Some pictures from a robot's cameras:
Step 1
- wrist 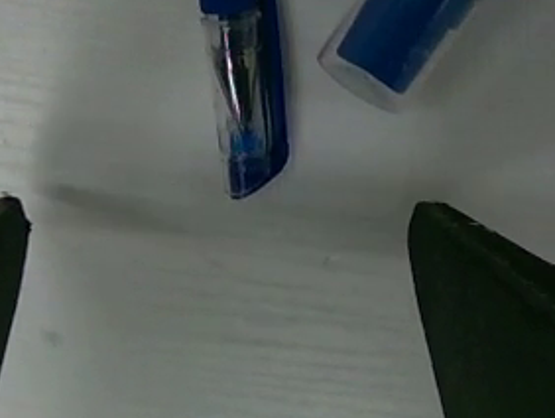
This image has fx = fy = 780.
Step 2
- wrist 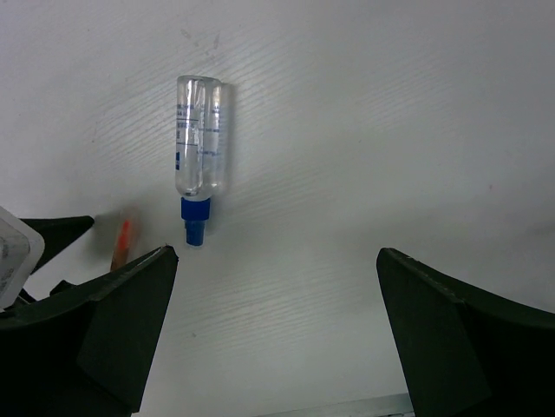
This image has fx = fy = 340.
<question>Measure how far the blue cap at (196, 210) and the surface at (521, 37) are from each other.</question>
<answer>24.5 cm</answer>
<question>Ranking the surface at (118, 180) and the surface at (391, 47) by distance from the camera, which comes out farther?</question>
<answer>the surface at (118, 180)</answer>
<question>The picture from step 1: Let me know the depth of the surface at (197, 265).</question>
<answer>16.3 cm</answer>
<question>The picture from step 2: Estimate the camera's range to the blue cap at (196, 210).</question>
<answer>26.2 cm</answer>
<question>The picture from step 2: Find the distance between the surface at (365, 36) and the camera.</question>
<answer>23.1 cm</answer>
